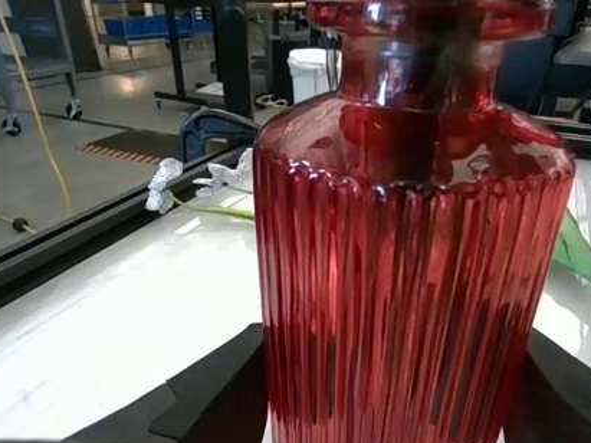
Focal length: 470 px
Prompt: Is a small rightward camera yaw a good way to centre the red vase?
Response: yes

Prompt: If you read the photo like a line of Hebrew text, does the red vase come after or before the middle?
Response: before

